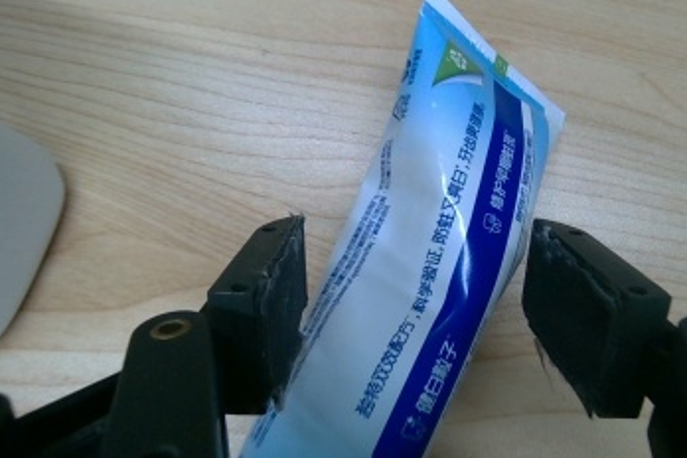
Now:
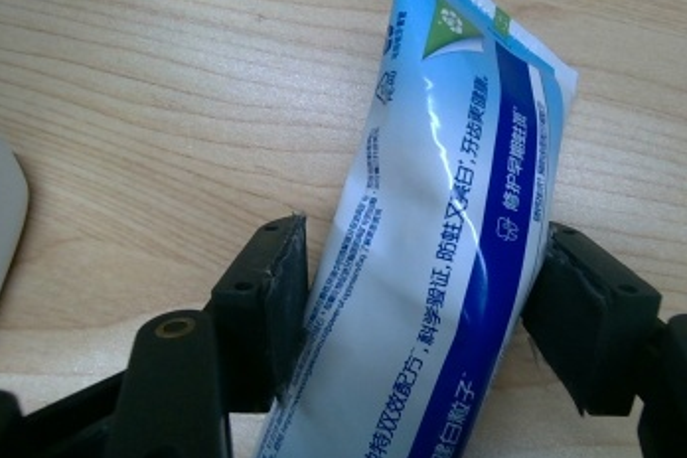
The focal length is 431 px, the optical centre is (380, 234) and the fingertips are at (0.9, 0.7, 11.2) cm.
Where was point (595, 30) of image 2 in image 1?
[543, 59]
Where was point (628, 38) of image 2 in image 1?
[571, 65]
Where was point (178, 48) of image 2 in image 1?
[196, 77]
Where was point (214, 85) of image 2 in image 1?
[225, 106]
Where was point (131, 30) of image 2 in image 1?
[157, 63]
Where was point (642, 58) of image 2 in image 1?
[584, 80]
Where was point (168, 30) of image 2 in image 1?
[187, 63]
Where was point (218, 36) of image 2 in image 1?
[229, 67]
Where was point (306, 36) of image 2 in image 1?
[304, 66]
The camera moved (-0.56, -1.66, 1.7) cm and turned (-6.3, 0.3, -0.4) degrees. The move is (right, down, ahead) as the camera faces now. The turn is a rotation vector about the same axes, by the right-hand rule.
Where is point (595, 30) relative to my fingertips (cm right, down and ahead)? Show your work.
Same point in image 1: (543, 59)
Lens distortion: small
Without the rotation = (543, 59) rotated by (6.3, -0.3, 0.4) degrees = (550, 3)
Disparity in x = 550 - 595 = -45 px
Pixels from centre = 550 - 380 = 170 px
Depth = (focal length * move right - pixels from centre * move ahead) / disparity = (431 * (-0.56) - 170 * 1.7) / (-45) = (-241.36 - 289) / (-45) = -530.36 / (-45) = 11.8 cm
Right of the camera = (x - centre x) * depth / focal length = (595 - 380) * 11.8 / 431 = 5.9 cm
Down from the camera = (y - centre y) * depth / focal length = (30 - 234) * 11.8 / 431 = -5.6 cm
Offset = (right, down, depth) - fingertips = (5.9, -5.6, 11.8) - (0.9, 0.7, 11.2) = (5.0, -6.3, 0.6) cm
Between the fingers? no
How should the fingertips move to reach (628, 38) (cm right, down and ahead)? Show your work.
Same point in image 1: (571, 65)
Lens distortion: small
Without the rotation = (571, 65) rotated by (6.3, -0.3, 0.4) degrees = (579, 10)
Disparity in x = 579 - 628 = -49 px
Pixels from centre = 579 - 380 = 199 px
Depth = (focal length * move right - pixels from centre * move ahead) / disparity = (431 * (-0.56) - 199 * 1.7) / (-49) = (-241.36 - 338.3) / (-49) = -579.66 / (-49) = 11.8 cm
Right of the camera = (x - centre x) * depth / focal length = (628 - 380) * 11.8 / 431 = 6.8 cm
Down from the camera = (y - centre y) * depth / focal length = (38 - 234) * 11.8 / 431 = -5.4 cm
Offset = (right, down, depth) - fingertips = (6.8, -5.4, 11.8) - (0.9, 0.7, 11.2) = (5.9, -6.1, 0.6) cm
Between the fingers? no
